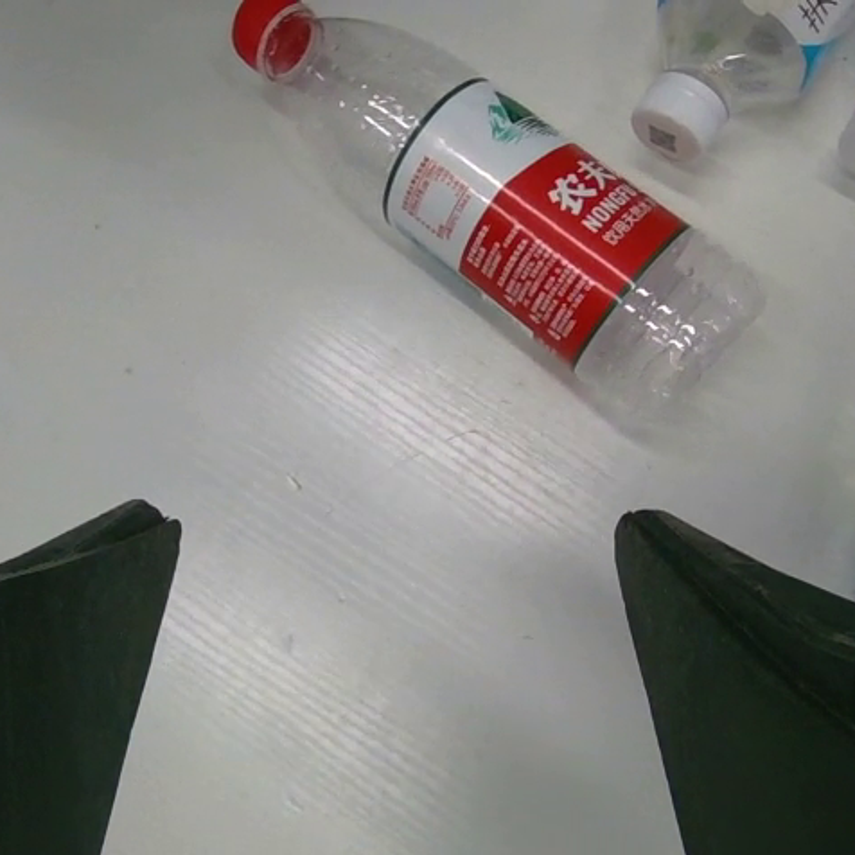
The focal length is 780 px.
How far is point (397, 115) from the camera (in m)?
0.267
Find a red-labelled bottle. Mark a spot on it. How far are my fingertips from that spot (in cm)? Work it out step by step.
Where the fingertips would meet: at (392, 523), depth ≈ 14.9 cm
Red-labelled bottle: at (530, 225), depth ≈ 25.0 cm
Forward = object depth - fingertip depth = 25.0 - 14.9 = 10.1 cm
Right of the fingertips ≈ 4.3 cm
Down from the fingertips ≈ -8.4 cm
Straight-line distance = √(forward² + right² + down²) = √(10.1² + 4.3² + (-8.4)²) = 13.8 cm
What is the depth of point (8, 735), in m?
0.090
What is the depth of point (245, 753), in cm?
30.1
